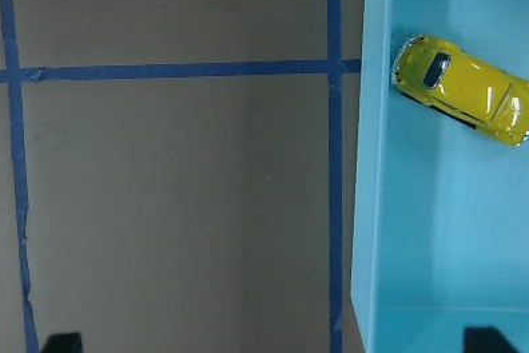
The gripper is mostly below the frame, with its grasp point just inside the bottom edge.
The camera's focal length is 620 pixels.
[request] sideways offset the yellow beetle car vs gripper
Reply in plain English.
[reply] The lateral offset of the yellow beetle car from the gripper fingertips is 17.4 cm to the right.
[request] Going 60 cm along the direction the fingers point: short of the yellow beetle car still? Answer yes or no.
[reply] no
